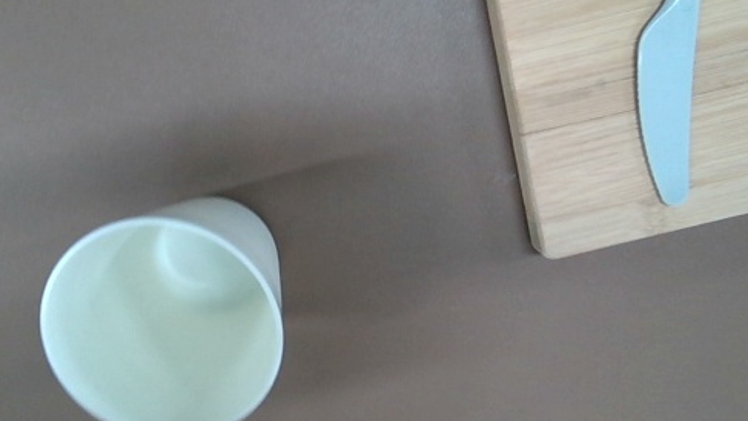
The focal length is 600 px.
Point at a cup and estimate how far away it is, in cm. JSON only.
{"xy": [160, 308], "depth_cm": 25.3}
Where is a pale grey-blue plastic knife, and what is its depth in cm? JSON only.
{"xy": [665, 49], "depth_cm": 23.2}
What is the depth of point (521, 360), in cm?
27.9
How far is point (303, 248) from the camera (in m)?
0.265
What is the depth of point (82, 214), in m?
0.259
